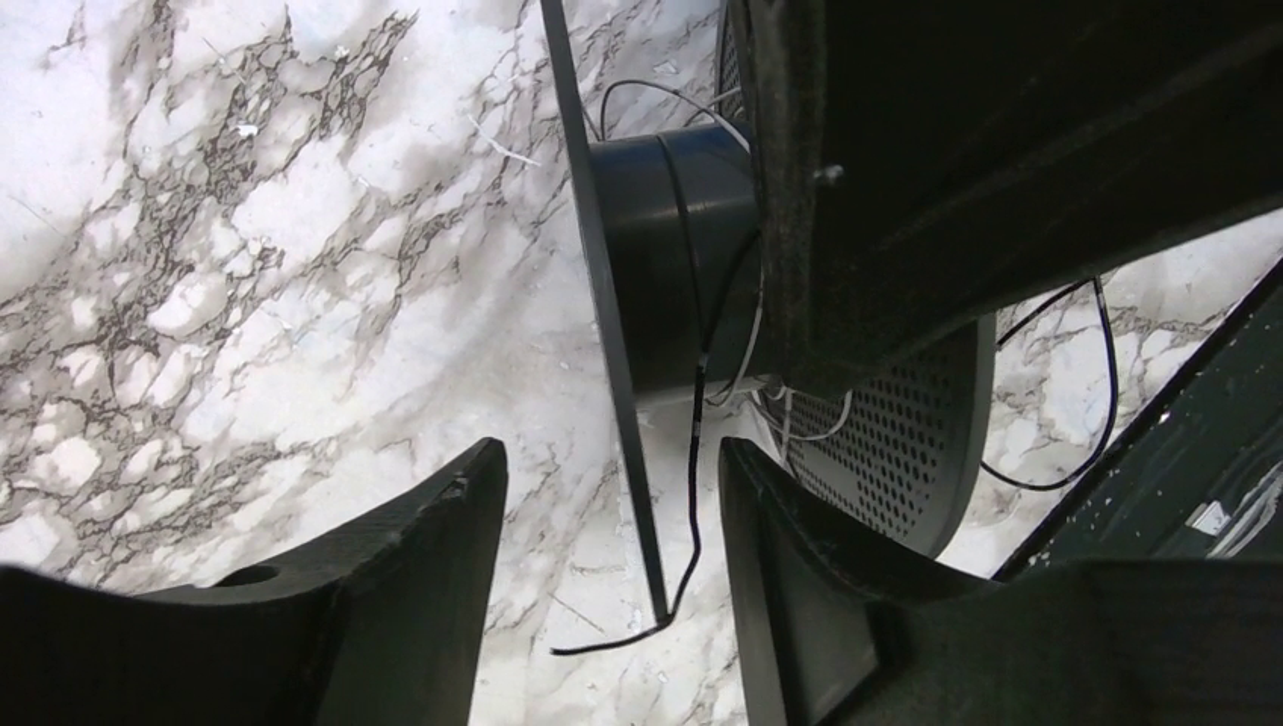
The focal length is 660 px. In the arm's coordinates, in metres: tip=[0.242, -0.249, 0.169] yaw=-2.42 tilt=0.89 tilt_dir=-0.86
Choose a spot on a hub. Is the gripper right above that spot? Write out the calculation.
Hub: at (666, 257)
Going straight down, the gripper lands at: (622, 416)
Gap right in the image ≈ 0.013 m
Gap up in the image ≈ 0.048 m
Image right, in the arm's axes = (cos(yaw), sin(yaw)) = (cos(-2.42), sin(-2.42)) = (-0.751, -0.661)
Image up, in the arm's axes = (-sin(yaw), cos(yaw)) = (0.661, -0.751)
Move = gap right × image right + gap up × image up = 0.013 × (-0.751, -0.661) + 0.048 × (0.661, -0.751) = (0.022, -0.045) m
New position = tip + move = (0.242, -0.249) + (0.022, -0.045) = (0.264, -0.294) m
Length of the move = √(0.022² + (-0.045)²) = 0.050 m
Lined up (within 0.02 m)? 0.050 ≥ 0.02, so no
